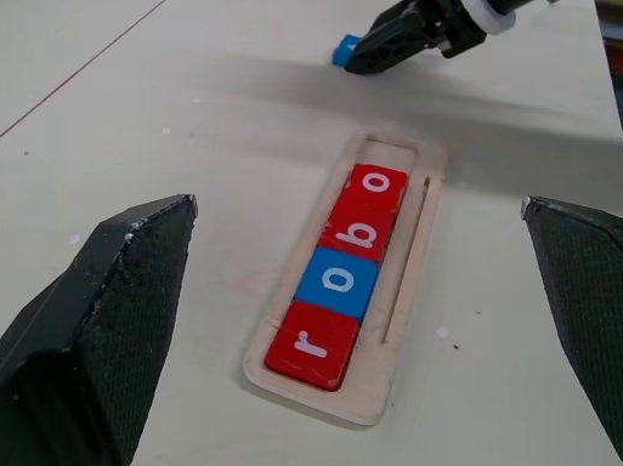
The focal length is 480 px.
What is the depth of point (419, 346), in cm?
20.0
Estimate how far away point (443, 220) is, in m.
0.251
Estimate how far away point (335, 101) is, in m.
0.321
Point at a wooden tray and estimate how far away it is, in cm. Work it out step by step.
Pixel: (408, 285)
Edge pixels: (295, 248), (414, 293)
Apparent size = sqrt((414 - 295)^2 + (293 - 248)^2) = 127 px
Real size: about 5.9 cm
Distance from the camera = focal length * real size / apparent size = 480 * 5.9 / 127 = 22.3 cm
